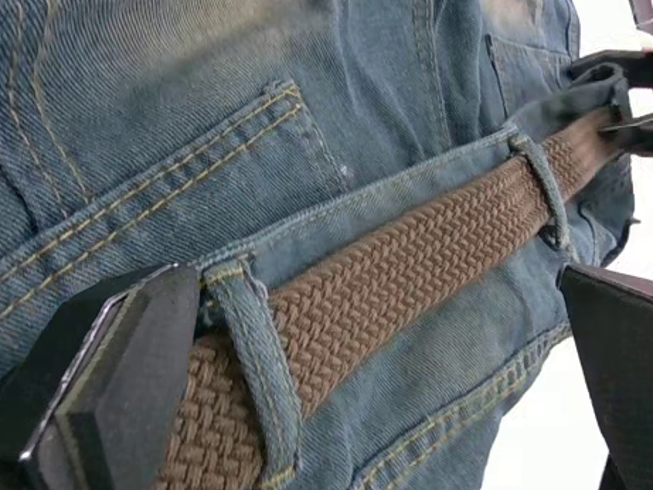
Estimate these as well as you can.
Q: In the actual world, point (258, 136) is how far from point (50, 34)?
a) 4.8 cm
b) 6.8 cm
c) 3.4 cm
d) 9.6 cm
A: a
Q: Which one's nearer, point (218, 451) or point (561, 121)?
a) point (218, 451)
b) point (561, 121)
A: a
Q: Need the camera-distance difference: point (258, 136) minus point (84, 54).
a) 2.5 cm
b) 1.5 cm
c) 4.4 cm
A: a
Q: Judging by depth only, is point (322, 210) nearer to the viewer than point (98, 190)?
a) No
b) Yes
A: a
